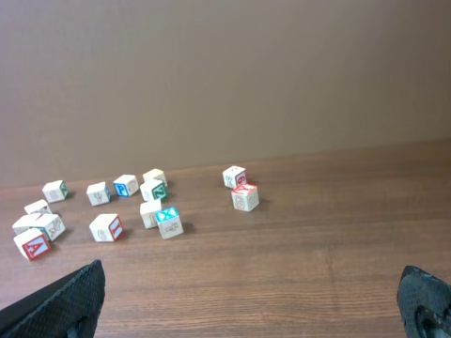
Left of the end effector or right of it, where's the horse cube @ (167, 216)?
left

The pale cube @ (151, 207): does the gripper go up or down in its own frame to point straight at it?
down

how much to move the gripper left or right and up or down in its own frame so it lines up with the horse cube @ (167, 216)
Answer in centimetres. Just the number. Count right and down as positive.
(-11.9, 16.7)

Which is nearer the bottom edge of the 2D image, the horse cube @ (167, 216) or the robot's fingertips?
The robot's fingertips

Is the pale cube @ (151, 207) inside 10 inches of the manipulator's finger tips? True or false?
False

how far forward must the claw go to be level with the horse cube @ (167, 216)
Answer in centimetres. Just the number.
28.7

